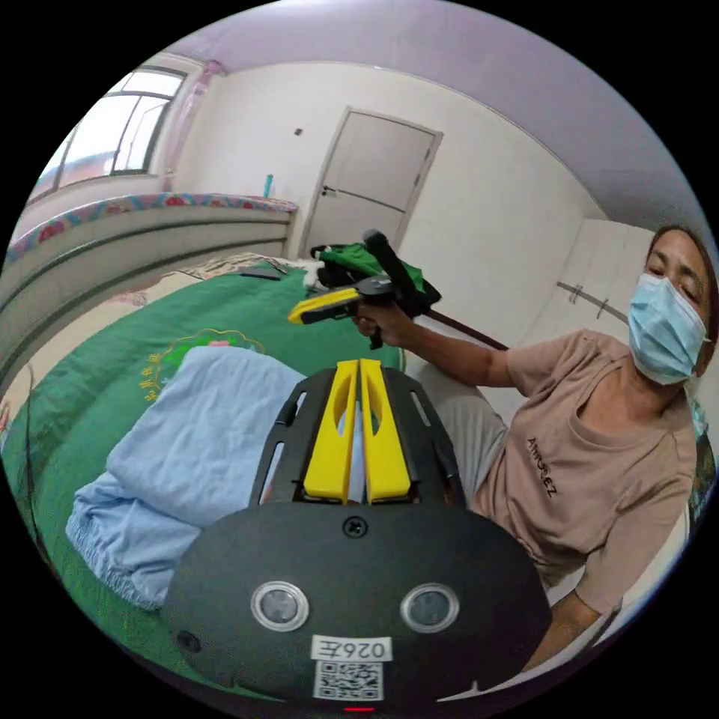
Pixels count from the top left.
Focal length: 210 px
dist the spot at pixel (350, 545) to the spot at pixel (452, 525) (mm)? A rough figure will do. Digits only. 28
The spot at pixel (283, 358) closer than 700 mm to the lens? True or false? True.
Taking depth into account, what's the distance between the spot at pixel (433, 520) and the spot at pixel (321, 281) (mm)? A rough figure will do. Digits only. 1010
